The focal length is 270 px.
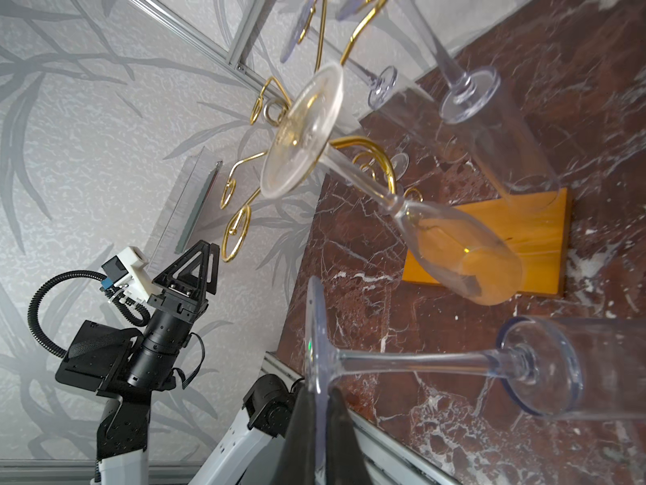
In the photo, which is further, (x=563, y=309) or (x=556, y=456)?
(x=563, y=309)

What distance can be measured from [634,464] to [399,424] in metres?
0.243

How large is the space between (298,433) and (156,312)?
0.390 metres

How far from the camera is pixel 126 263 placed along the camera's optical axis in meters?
0.380

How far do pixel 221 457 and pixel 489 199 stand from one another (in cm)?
59.0

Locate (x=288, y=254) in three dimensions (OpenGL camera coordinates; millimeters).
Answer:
(-117, -39, -903)

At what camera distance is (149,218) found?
0.695 m

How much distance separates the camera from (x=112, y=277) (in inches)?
14.85

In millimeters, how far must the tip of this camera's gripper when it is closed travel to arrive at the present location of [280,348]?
730

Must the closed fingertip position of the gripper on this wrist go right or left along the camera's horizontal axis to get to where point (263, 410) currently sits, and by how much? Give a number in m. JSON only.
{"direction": "left", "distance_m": 0.098}

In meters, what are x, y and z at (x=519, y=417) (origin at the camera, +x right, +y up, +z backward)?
(0.215, -0.179, -0.303)

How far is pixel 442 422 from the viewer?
0.363 metres

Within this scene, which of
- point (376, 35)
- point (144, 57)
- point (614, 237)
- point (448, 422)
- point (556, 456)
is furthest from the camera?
point (144, 57)

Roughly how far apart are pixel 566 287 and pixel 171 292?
1.537 feet

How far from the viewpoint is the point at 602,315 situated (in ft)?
0.915

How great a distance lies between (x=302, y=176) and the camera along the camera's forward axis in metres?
0.121

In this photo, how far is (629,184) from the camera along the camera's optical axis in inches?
11.73

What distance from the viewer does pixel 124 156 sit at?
672 mm

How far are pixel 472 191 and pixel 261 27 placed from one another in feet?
2.145

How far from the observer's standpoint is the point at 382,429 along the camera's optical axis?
1.403 ft

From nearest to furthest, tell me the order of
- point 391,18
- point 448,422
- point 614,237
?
point 614,237
point 448,422
point 391,18

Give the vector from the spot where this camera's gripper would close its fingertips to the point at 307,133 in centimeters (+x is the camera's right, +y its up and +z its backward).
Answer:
(-0.5, 10.6, -5.3)

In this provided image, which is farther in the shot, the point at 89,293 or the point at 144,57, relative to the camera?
the point at 144,57

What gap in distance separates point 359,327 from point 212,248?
31.3cm

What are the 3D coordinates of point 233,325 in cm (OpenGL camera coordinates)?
(-26.4, -22.8, -79.1)

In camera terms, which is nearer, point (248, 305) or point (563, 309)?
point (563, 309)

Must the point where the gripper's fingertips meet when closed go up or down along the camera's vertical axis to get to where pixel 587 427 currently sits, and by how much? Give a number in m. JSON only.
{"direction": "down", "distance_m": 0.111}
